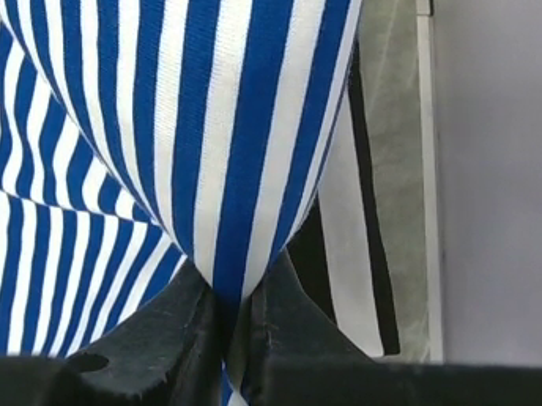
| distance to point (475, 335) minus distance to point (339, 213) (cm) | 4 |
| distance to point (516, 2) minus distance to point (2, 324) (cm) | 9 |
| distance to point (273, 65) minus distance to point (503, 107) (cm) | -19 |
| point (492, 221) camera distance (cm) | 31 |
